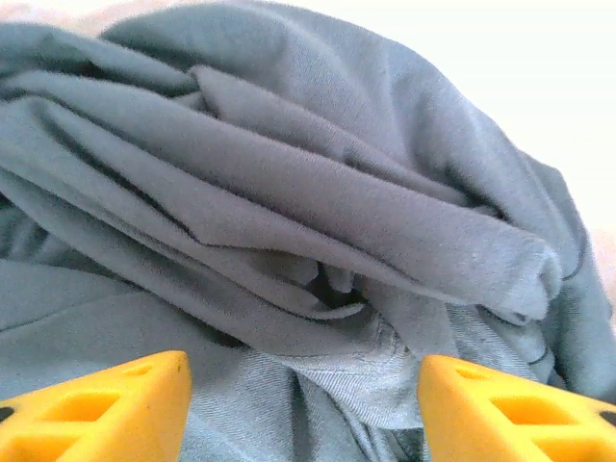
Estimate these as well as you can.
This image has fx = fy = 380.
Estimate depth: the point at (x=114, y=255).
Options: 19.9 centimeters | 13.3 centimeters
13.3 centimeters
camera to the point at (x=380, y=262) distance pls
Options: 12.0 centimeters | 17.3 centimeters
12.0 centimeters
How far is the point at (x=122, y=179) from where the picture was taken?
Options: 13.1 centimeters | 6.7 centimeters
13.1 centimeters
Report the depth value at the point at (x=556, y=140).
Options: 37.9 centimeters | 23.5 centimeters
23.5 centimeters
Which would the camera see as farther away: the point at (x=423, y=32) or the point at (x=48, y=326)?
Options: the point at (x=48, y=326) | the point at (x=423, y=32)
the point at (x=423, y=32)
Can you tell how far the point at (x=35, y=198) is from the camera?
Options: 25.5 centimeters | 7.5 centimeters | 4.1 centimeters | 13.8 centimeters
13.8 centimeters
